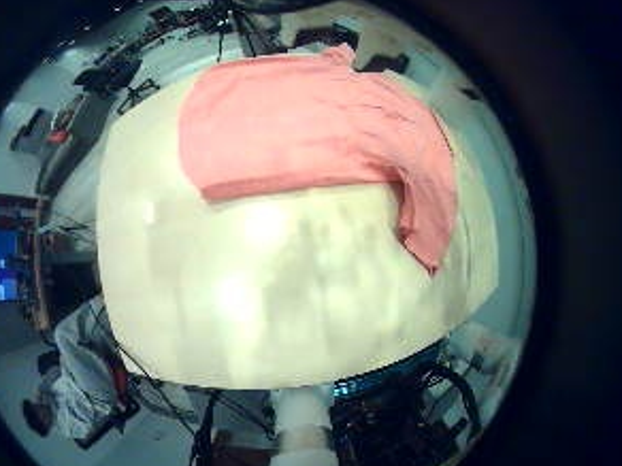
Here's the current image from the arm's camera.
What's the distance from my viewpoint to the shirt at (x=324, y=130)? I'd estimate 277 mm.
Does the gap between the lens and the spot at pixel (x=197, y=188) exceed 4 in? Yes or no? yes
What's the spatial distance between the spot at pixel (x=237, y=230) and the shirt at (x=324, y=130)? They're about 234 mm apart.
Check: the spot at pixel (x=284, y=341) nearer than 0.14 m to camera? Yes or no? no
